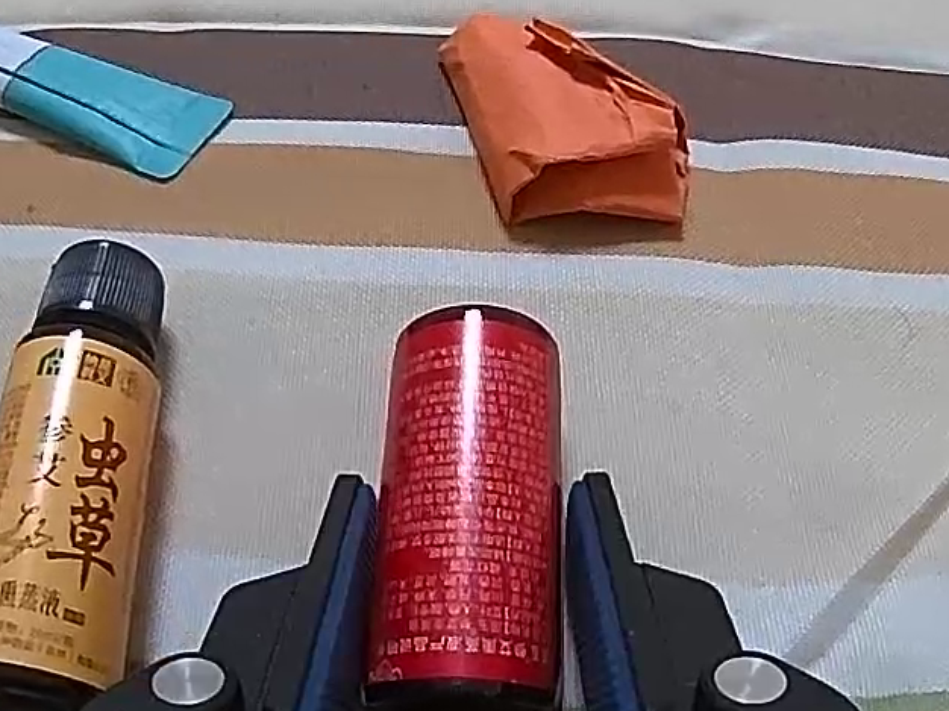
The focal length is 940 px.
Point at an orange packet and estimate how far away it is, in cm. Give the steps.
Pixel: (575, 125)
Edges: (462, 120), (685, 122)
Span in pixels = √((685 − 462)² + (122 − 120)²) = 223 px
Physical span ≈ 4.1 cm
Depth = focal length × physical span / span in pixels = 940 × 4.1 / 223 = 17.3 cm
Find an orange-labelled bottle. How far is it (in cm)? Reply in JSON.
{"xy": [67, 496], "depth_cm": 10.8}
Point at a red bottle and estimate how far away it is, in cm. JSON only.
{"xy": [469, 496], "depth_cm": 10.7}
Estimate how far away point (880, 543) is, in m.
0.122
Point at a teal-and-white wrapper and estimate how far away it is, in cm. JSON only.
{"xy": [67, 87], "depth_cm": 18.0}
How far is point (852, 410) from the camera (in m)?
0.137
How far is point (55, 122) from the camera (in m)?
0.178
